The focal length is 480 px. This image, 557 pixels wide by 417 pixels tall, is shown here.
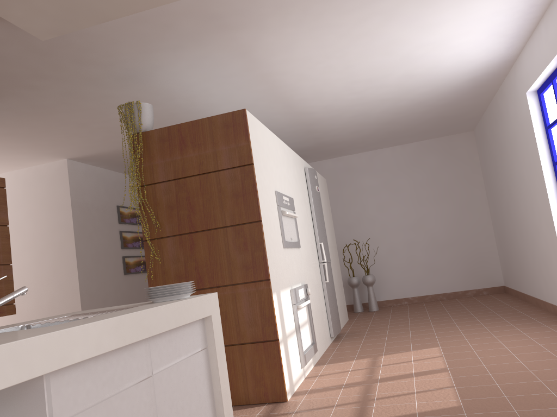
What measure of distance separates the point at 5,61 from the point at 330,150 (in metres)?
4.88

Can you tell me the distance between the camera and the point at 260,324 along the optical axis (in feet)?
10.6

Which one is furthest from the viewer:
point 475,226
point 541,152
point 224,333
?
point 475,226

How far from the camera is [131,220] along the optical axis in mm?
6886

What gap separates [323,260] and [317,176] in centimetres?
138

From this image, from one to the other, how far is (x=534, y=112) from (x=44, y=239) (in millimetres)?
5451

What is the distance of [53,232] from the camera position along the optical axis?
570cm

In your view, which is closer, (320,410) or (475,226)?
(320,410)

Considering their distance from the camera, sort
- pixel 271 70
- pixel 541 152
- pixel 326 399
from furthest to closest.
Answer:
1. pixel 541 152
2. pixel 271 70
3. pixel 326 399

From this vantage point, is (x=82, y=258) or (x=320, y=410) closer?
(x=320, y=410)

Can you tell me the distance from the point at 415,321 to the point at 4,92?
188 inches

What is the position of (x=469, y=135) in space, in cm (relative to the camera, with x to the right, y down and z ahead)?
(295, -113, 747)

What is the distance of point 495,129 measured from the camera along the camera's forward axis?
5988mm

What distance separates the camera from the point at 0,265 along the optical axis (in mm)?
4075

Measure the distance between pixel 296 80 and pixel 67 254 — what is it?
3377 millimetres

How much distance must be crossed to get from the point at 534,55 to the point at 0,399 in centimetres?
444

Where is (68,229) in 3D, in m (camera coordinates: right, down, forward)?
(-2.46, 0.25, 5.65)

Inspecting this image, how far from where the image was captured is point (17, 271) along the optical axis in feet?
19.0

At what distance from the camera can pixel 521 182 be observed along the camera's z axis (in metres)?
5.24

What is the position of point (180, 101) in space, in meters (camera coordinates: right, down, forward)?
(-0.90, -0.98, 4.44)

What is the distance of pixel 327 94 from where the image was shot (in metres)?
4.83

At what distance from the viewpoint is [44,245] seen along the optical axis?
572 cm

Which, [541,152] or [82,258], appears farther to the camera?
[82,258]
